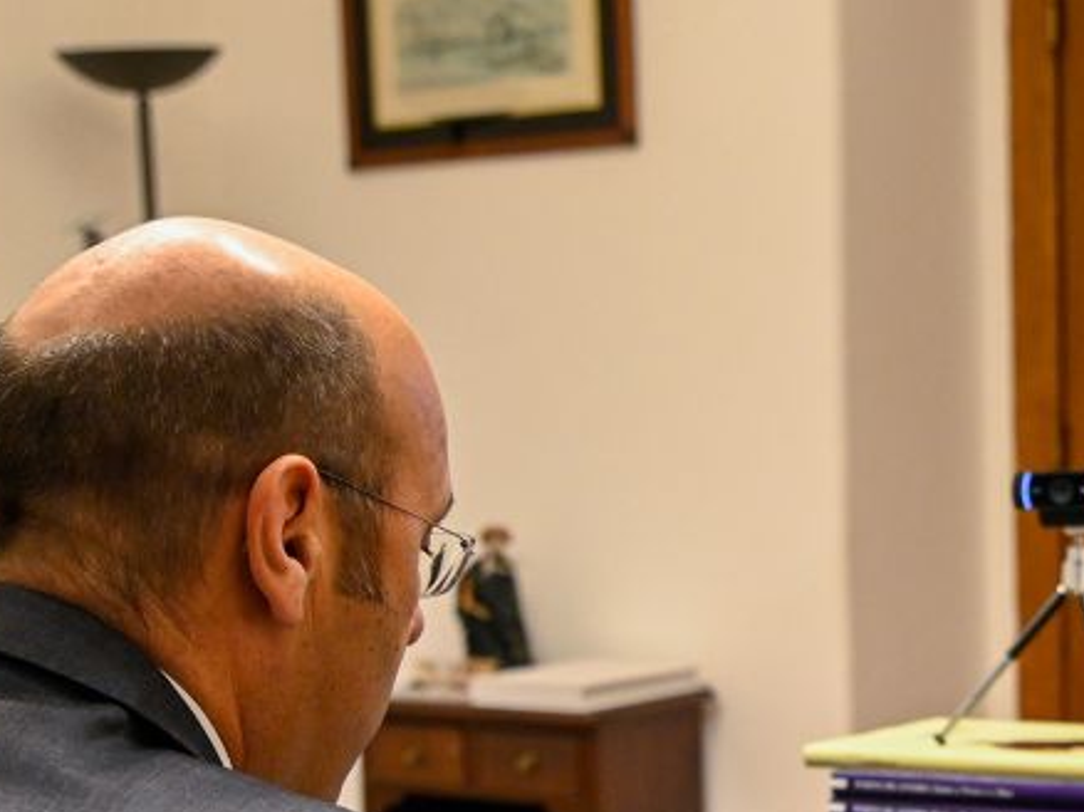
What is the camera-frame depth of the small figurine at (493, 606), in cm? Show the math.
Edge pixels: (482, 529), (508, 670)
True size across the view: about 26.5 cm
Apparent size = sqrt((508 - 482)^2 + (670 - 529)^2) = 143 px
Focal length: about 2440 px
Depth = focal length * true size / apparent size = 2440 * 26.5 / 143 = 452.2 cm
